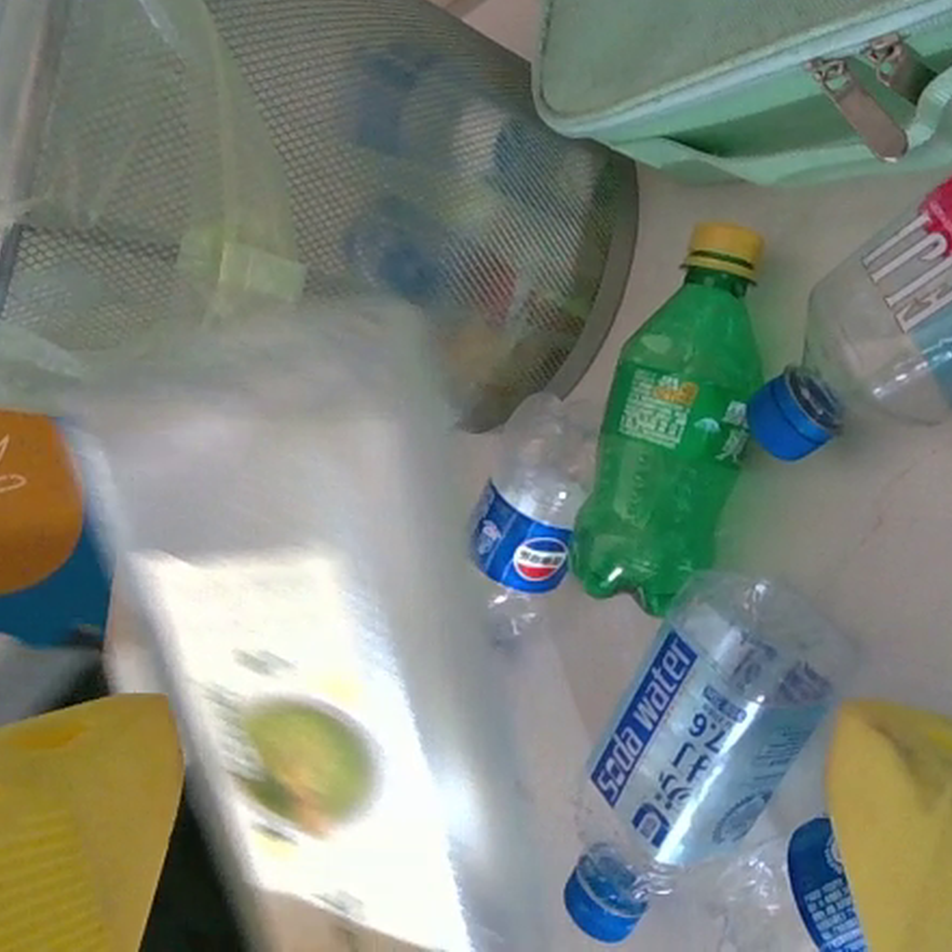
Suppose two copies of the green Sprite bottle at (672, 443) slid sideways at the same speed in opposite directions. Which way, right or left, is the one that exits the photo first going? right
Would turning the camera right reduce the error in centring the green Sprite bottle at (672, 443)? yes
